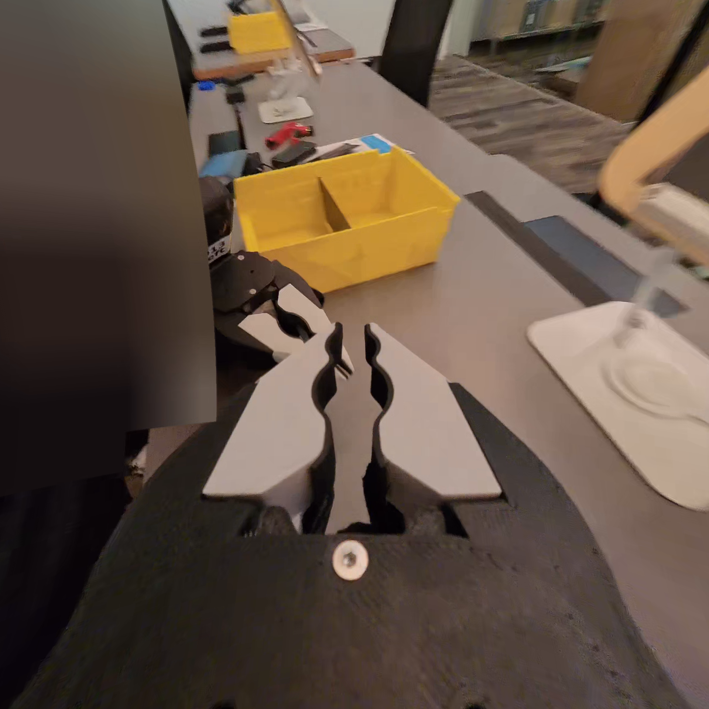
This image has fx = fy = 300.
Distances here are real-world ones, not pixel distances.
Prompt: How far is it from the point at (502, 353) over to the point at (317, 68)?
Response: approx. 1084 mm

Prompt: How far is it from the point at (593, 273) over to the point at (540, 341)?
Response: approx. 180 mm

Prompt: How far is it from the point at (575, 229) over to the point at (225, 539)?
Response: approx. 661 mm

Prompt: the point at (502, 353) vs the point at (225, 539), which is further away
Response: the point at (502, 353)

Prompt: which of the point at (288, 98) and the point at (575, 229) does the camera see from farther away
Response: the point at (288, 98)

